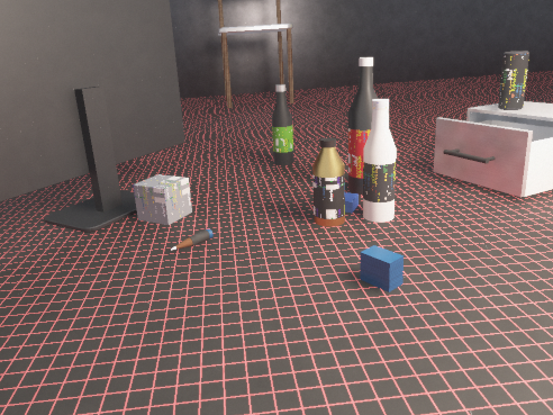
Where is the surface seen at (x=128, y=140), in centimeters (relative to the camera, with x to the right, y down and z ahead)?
(-35.5, -16.3, 103.2)

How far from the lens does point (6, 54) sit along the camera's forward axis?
0.75 meters

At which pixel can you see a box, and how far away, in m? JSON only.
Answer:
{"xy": [163, 199], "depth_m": 0.882}

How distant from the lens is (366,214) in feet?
2.88

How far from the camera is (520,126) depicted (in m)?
1.09

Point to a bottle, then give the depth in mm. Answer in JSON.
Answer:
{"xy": [328, 186], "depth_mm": 829}

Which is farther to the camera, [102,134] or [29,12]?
[102,134]

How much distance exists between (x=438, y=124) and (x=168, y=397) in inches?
35.25

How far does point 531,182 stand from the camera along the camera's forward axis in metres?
0.94

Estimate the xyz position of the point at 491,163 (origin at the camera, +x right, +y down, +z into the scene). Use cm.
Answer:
(46.5, -9.7, 97.6)

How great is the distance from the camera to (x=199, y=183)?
116.8cm

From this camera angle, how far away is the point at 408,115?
6.608ft

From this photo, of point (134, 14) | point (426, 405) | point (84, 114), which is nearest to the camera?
point (426, 405)

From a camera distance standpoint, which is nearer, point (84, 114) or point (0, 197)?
point (0, 197)

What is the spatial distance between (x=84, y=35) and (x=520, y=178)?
94.9cm

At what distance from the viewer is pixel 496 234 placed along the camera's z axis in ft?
2.60

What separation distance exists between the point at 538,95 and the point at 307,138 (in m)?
1.51

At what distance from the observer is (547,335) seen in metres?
0.53

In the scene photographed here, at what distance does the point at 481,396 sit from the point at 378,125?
49.7 centimetres
